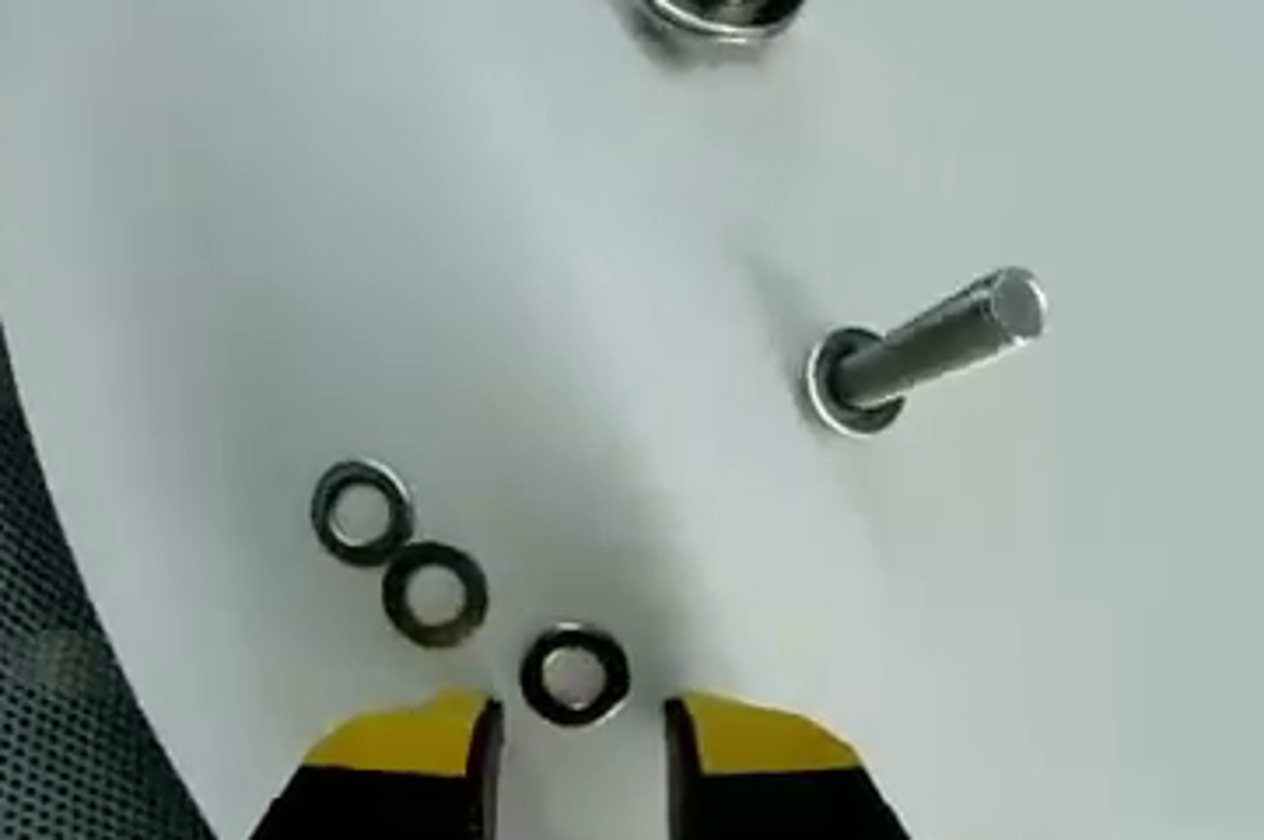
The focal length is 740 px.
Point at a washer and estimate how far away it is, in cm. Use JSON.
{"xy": [568, 638], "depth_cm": 12.9}
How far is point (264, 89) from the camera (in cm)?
15.1
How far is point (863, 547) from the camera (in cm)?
13.0
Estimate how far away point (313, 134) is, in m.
0.148
